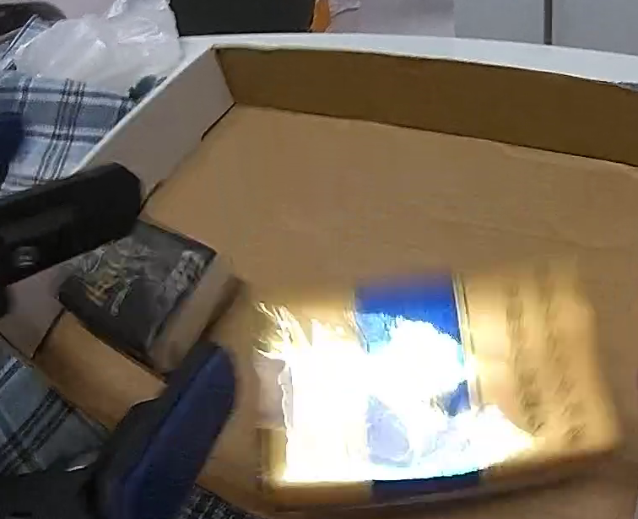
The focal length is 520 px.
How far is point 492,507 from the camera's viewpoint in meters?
0.129

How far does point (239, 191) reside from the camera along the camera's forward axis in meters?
0.240

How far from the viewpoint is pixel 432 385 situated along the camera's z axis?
0.128 metres

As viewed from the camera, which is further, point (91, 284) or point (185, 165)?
point (185, 165)

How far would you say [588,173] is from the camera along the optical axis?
0.651 ft

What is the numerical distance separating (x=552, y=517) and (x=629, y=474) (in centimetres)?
2.7

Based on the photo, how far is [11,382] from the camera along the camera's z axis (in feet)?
0.654

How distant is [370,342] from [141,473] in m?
0.078

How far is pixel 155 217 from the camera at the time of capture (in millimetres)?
242

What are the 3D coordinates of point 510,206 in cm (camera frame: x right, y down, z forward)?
(7.7, -2.1, 19.8)

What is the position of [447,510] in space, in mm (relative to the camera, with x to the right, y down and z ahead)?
(33, 72, 132)

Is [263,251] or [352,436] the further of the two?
[263,251]

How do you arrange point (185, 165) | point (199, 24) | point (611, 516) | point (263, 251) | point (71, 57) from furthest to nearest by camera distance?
point (199, 24) > point (71, 57) > point (185, 165) > point (263, 251) > point (611, 516)

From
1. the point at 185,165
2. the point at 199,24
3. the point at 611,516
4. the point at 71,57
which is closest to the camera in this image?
the point at 611,516

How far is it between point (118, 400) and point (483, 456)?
132 mm

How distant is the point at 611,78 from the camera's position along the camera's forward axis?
10.13 inches

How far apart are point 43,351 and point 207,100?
15.3 cm

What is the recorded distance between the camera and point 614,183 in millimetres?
192

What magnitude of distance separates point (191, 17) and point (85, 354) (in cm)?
92.2

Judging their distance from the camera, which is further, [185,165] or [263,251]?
[185,165]

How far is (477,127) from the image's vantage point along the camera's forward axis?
22.2 centimetres

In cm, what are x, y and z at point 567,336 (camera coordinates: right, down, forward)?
(6.5, 2.2, 12.6)

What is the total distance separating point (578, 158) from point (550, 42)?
1156mm
